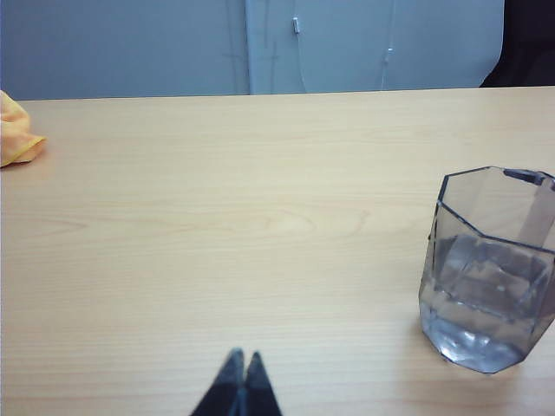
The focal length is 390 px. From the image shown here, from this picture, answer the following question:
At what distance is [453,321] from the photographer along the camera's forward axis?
22.8cm

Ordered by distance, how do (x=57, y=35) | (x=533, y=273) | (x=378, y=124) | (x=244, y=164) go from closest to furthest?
(x=533, y=273), (x=244, y=164), (x=378, y=124), (x=57, y=35)

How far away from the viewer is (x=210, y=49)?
167.3cm

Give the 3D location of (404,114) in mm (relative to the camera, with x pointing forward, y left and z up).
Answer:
(589, -178, 141)

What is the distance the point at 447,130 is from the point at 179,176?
36.1 centimetres

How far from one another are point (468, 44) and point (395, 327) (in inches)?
71.16

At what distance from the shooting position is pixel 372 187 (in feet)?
1.376

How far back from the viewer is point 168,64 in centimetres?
168.7

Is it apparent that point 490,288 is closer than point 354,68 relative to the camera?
Yes

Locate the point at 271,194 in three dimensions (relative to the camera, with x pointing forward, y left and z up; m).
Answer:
(0.411, 0.014, 0.015)

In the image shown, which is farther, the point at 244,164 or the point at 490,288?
the point at 244,164

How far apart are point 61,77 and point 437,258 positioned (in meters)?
1.860

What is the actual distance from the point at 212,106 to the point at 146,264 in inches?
14.84

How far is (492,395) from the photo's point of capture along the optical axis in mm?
226

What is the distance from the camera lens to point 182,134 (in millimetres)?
543

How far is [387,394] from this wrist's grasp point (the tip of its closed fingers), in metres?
0.164

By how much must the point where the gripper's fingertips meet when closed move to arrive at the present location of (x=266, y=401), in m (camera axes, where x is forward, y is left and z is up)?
(-0.014, -0.006, -0.002)

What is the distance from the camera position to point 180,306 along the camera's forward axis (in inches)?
11.25

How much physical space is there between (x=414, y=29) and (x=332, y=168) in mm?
1499

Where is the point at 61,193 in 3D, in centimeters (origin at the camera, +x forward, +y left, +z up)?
(41.8, 23.6, 1.6)

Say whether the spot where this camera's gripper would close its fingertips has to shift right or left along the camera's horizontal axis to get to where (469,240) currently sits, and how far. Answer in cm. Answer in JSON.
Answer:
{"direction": "right", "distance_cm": 9.9}

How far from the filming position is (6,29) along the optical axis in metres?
1.533

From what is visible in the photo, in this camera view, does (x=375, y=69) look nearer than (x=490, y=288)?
No

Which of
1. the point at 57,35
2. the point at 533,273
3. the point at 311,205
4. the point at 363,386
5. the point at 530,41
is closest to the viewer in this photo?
the point at 533,273

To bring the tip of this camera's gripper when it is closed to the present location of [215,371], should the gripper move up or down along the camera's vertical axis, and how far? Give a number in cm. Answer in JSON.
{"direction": "down", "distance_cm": 6.1}

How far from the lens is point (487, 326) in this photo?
21.8 centimetres

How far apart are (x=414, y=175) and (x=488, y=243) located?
0.864 ft
